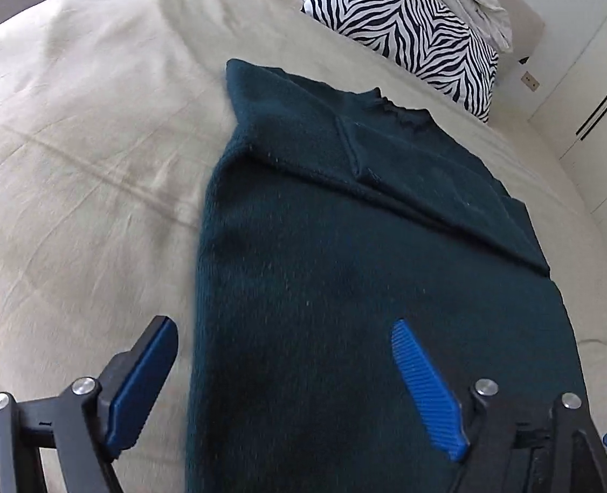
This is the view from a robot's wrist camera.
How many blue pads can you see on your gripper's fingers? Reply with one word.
Two
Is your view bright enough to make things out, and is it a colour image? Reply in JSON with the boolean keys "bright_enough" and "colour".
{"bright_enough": true, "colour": true}
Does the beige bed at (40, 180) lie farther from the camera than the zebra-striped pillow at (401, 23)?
No
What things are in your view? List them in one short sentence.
I can see a dark teal garment on a beige bed, a zebra-striped pillow, a wall socket, pale cupboard doors with dark handles, and my gripper's fingers.
